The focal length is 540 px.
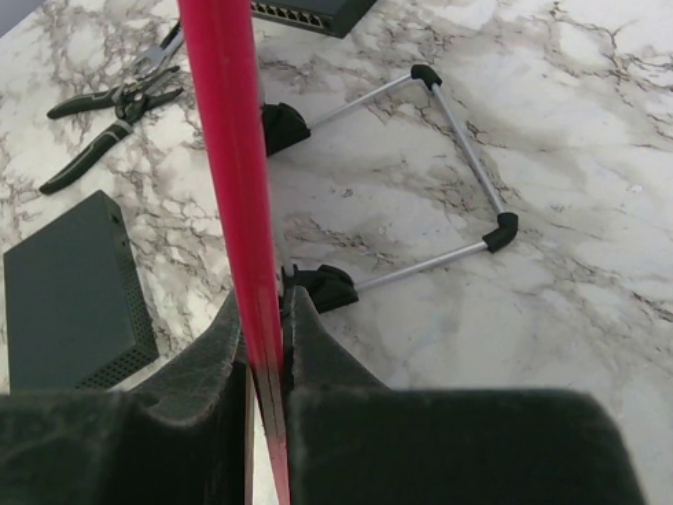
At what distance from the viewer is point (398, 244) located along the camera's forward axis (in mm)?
333

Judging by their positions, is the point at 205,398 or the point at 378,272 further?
the point at 378,272

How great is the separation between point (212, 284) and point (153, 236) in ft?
0.261

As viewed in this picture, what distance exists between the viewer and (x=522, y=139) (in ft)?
1.118

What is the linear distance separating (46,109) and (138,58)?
12.3 cm

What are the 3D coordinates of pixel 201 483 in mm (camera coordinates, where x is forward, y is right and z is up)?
(62, -16, -26)

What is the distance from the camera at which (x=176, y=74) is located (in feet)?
1.669

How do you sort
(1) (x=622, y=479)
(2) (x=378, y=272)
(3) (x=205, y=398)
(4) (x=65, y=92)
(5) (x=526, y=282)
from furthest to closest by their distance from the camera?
(4) (x=65, y=92), (2) (x=378, y=272), (5) (x=526, y=282), (3) (x=205, y=398), (1) (x=622, y=479)

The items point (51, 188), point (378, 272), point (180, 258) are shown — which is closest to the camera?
point (378, 272)

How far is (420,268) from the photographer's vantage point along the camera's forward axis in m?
0.318

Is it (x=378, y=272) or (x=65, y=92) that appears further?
(x=65, y=92)

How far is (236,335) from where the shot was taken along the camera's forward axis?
0.104 m

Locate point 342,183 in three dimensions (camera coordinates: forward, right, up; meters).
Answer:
(0.372, 0.004, 0.048)

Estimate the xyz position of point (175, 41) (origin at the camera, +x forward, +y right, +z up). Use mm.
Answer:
(536, -167, 218)

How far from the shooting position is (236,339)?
0.336 ft

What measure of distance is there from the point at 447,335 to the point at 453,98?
0.572ft

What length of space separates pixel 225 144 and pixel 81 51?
661 mm

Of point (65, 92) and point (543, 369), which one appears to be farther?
point (65, 92)

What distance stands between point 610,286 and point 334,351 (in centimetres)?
23.0

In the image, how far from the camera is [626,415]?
9.85 inches

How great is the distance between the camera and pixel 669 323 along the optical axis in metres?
0.263

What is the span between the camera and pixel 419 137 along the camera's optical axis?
0.369 m

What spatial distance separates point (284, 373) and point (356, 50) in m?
0.386
